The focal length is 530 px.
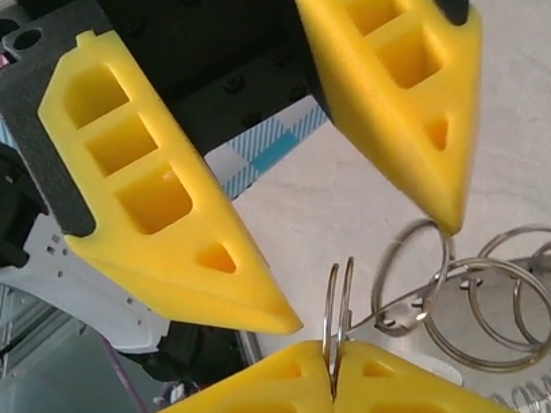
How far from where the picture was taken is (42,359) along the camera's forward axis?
0.96 m

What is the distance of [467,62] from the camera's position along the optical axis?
3.76 inches

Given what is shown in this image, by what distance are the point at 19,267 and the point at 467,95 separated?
0.42 m

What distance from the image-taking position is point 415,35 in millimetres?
99

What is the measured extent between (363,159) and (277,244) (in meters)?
0.17

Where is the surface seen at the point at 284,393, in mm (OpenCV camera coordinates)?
(1, 26, 75)

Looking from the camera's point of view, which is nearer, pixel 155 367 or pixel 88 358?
pixel 155 367

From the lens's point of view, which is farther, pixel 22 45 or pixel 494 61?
pixel 494 61

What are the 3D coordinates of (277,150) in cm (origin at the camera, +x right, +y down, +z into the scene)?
(0.5, -9.5, 89.4)

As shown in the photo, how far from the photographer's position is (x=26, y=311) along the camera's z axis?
108.3cm

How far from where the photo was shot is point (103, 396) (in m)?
0.81

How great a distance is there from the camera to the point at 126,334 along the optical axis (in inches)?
21.35

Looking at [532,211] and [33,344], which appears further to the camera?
[33,344]

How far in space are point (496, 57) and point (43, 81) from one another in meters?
0.66

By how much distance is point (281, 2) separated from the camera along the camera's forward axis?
0.424 ft

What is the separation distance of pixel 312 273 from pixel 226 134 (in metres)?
0.53

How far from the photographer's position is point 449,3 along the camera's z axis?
0.322 feet
